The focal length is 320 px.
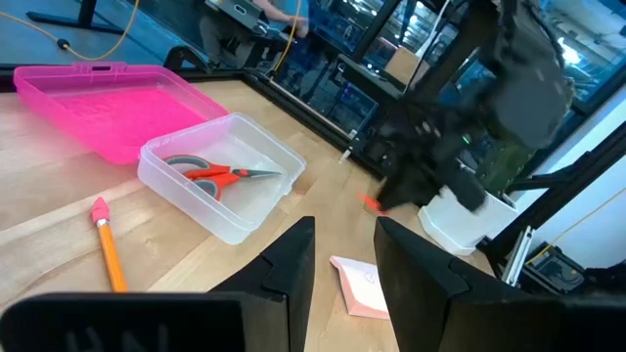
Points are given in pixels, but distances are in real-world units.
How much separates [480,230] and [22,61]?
2785mm

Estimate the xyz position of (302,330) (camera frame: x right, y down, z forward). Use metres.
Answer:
(-0.003, 0.039, 0.082)

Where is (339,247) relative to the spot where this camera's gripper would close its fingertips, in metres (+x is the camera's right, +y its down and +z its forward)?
(0.023, 0.076, 0.328)

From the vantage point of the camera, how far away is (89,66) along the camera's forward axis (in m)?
0.381

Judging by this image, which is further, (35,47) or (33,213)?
(35,47)

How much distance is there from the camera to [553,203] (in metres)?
0.707

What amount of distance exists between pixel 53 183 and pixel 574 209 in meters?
4.341

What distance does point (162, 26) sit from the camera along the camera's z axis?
3.465m

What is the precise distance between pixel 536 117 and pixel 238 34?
2.439 m

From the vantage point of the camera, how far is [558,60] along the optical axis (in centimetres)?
31.3

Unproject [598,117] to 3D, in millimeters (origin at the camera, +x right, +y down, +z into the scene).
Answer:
(3145, -682, 3490)

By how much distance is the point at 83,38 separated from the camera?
273.6 cm

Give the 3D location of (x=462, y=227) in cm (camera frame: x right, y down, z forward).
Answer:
(29.3, 9.7, 63.1)

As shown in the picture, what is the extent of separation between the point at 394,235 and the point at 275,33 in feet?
8.423

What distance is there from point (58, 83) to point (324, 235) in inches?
14.18

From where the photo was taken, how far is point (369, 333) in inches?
13.29

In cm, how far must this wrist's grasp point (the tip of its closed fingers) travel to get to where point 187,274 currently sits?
21.2

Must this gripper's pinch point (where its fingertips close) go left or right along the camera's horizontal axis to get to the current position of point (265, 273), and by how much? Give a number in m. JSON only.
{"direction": "left", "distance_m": 0.021}

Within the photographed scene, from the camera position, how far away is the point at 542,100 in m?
0.312

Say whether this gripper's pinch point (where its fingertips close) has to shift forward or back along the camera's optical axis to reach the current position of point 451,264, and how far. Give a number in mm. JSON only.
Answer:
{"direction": "back", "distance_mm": 40}

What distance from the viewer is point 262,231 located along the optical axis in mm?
373

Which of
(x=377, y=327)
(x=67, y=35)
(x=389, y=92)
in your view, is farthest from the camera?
(x=67, y=35)

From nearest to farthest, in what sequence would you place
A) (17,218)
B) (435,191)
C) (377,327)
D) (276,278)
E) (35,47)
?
(276,278)
(17,218)
(377,327)
(435,191)
(35,47)

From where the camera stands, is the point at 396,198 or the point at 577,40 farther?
the point at 577,40

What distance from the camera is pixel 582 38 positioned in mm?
3434

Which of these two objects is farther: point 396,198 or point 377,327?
point 396,198

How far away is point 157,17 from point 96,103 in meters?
3.823
